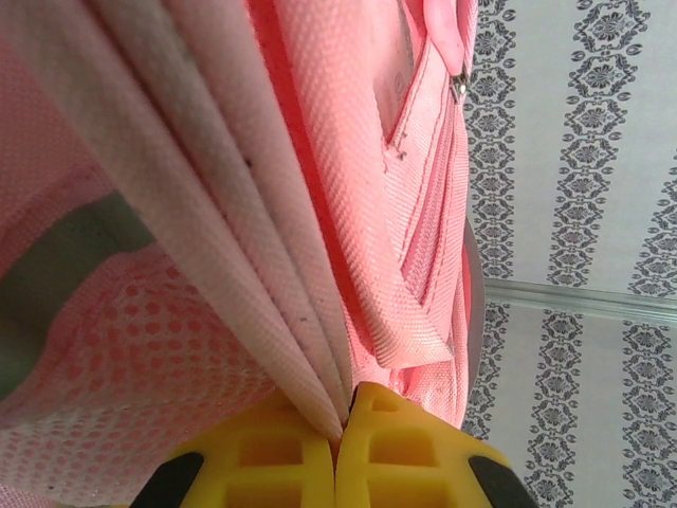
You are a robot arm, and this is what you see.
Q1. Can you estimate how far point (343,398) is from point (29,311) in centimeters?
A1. 6

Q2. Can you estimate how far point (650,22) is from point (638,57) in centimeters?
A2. 4

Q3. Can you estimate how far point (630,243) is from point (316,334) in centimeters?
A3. 79

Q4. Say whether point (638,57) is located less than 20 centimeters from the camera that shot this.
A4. no

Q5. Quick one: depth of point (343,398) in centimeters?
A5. 7

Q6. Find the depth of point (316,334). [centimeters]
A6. 7

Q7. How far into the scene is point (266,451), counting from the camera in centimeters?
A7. 7

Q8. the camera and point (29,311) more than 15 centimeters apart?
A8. no

